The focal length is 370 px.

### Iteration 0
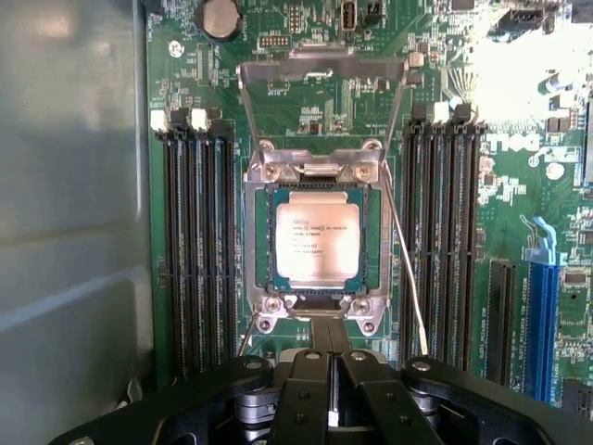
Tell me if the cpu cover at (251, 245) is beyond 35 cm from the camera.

No.

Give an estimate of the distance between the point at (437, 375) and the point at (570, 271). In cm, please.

13.8 cm.

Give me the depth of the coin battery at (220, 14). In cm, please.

18.2 cm.


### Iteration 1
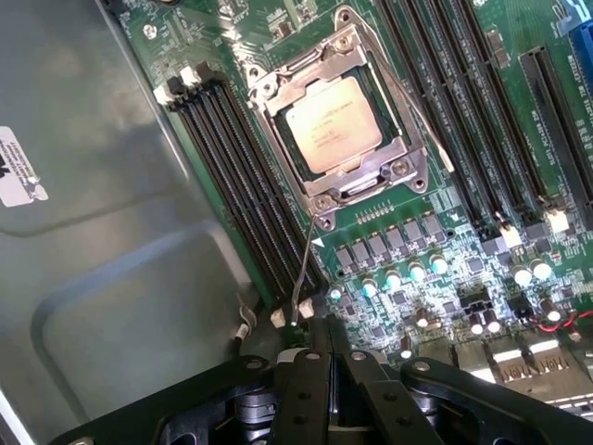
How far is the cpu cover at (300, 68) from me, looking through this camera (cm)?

19.0 cm.

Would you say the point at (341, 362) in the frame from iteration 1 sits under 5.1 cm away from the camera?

No.

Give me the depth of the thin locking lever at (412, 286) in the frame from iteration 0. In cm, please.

18.9 cm.

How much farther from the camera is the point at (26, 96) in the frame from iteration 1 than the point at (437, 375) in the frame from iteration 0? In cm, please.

4.8 cm.

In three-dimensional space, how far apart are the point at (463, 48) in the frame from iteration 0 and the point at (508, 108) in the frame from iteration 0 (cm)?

3.8 cm.

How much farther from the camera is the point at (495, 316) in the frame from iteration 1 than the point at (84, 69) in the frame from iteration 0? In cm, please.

5.0 cm.

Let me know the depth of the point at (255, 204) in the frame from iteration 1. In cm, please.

22.4 cm.

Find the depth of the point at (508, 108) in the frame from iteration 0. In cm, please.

18.2 cm.

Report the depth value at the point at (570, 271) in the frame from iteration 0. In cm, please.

18.7 cm.

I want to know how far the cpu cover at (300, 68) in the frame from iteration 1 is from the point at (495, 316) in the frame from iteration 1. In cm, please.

16.8 cm.

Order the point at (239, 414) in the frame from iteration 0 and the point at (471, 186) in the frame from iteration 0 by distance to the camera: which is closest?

The point at (239, 414) in the frame from iteration 0.

